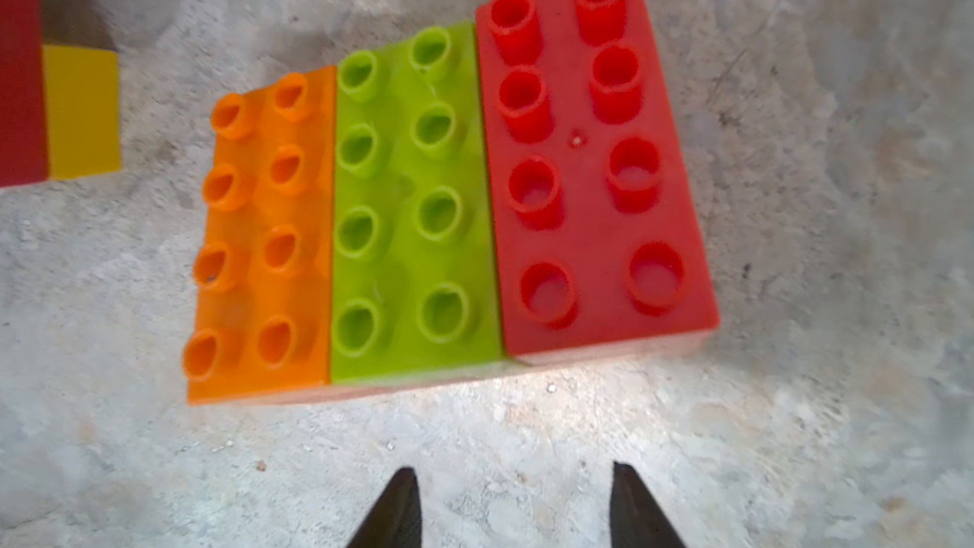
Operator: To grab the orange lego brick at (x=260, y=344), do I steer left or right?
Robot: left
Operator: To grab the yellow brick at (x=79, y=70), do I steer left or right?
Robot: left
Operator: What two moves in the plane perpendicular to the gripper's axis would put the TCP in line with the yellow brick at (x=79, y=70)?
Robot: left by 0.115 meters; up by 0.060 meters
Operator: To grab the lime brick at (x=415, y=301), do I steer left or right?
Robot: left
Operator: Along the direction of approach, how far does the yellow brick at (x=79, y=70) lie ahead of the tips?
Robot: approx. 0.068 meters
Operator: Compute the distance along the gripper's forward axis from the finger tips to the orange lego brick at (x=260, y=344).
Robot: approx. 0.006 meters
